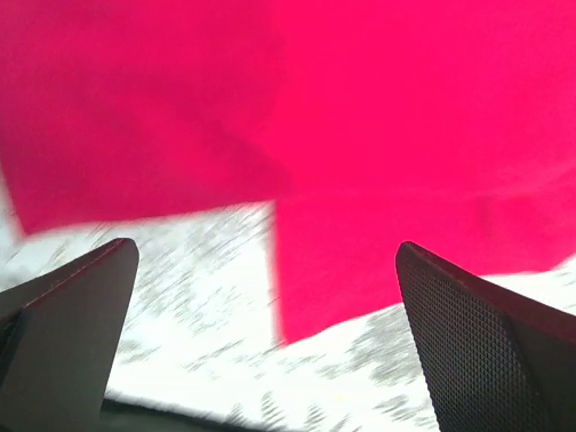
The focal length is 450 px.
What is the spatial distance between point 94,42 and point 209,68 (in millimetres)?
41

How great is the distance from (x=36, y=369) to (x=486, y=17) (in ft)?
0.692

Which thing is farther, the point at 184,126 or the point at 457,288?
the point at 184,126

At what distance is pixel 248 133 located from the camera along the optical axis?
185 mm

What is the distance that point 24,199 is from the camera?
16.6 cm

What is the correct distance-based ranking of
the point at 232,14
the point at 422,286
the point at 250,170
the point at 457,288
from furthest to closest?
the point at 250,170 → the point at 232,14 → the point at 422,286 → the point at 457,288

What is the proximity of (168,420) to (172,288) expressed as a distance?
3.69 inches

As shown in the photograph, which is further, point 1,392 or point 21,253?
point 21,253

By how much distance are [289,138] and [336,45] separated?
1.67 inches

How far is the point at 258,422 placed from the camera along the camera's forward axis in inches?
11.21

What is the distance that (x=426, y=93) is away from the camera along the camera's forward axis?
0.204 meters

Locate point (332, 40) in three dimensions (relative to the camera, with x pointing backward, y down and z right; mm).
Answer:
(-176, -70, 17)

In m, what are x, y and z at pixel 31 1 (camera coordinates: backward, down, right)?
(-0.135, -0.068, -0.082)

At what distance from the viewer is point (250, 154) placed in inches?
7.48

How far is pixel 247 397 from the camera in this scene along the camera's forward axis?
26.9 cm

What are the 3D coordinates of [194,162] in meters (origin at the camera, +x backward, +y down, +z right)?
(-0.183, -0.022, -0.038)

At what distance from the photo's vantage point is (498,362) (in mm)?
86

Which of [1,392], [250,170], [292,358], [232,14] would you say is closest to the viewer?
[1,392]

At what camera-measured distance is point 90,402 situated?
0.115 meters

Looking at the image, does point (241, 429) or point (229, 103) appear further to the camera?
point (241, 429)

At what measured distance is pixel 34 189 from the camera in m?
0.166

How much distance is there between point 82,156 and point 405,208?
0.156 meters

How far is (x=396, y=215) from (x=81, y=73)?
0.162 metres
